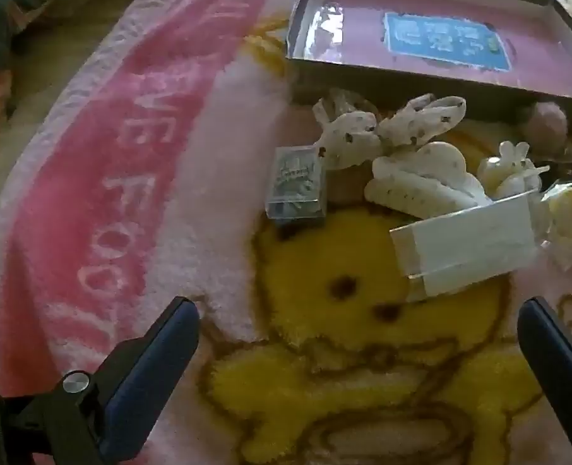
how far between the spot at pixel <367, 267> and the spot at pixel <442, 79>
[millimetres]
146

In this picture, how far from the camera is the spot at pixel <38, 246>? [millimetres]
214

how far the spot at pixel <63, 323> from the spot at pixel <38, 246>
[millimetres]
57

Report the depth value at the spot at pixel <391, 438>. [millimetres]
168

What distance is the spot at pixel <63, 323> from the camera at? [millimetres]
191

